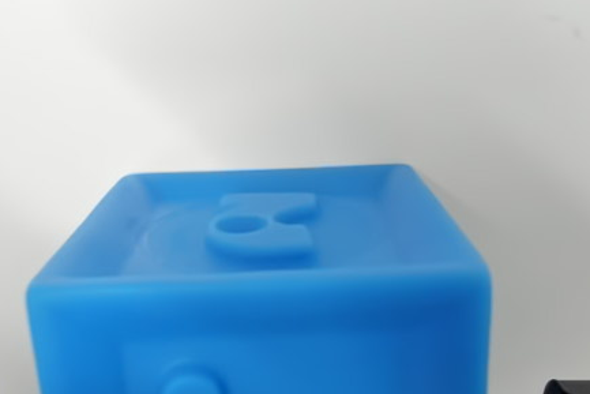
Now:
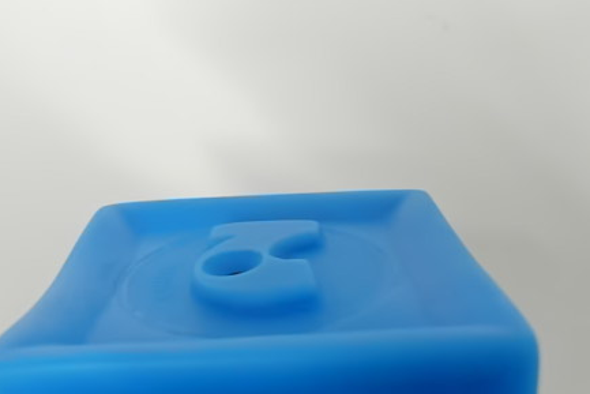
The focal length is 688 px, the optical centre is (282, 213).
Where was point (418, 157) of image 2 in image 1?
[525, 210]
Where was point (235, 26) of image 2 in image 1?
[274, 25]
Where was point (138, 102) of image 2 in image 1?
[135, 130]
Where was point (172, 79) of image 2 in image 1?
[184, 99]
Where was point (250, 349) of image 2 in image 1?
moved
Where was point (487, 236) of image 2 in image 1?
out of view
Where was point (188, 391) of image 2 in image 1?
moved
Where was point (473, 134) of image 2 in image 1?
out of view
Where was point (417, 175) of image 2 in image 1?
[522, 234]
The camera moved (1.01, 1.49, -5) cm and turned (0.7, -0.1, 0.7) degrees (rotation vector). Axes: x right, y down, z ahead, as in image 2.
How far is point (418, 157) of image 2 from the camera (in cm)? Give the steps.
In image 1: (525, 210)
Lens distortion: small
With the camera's turn undone = (525, 210) rotated by (-0.7, 0.1, -0.7) degrees = (526, 215)
Parallax in x = 526 - 418 = 108 px
Pixels from centre = 526 - 282 = 244 px
Depth = (focal length * move right - pixels from centre * move ahead) / parallax = (688 * 1.01 - 244 * (-5)) / 108 = (694.88 - (-1220)) / 108 = 1914.88 / 108 = 17.7 cm
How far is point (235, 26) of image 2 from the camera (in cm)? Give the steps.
In image 1: (274, 25)
Lens distortion: small
With the camera's turn undone = (274, 25) rotated by (-0.7, 0.1, -0.7) degrees = (273, 34)
Parallax in x = 273 - 235 = 38 px
Pixels from centre = 273 - 282 = -9 px
Depth = (focal length * move right - pixels from centre * move ahead) / parallax = (688 * 1.01 - (-9) * (-5)) / 38 = (694.88 - 45) / 38 = 649.88 / 38 = 17.1 cm
